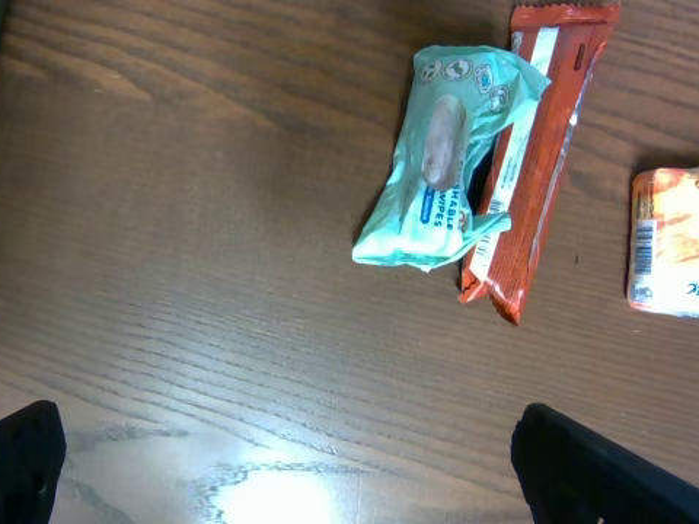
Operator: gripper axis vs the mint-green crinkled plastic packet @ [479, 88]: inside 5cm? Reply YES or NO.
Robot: NO
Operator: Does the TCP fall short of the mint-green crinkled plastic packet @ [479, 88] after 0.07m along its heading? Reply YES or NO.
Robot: YES
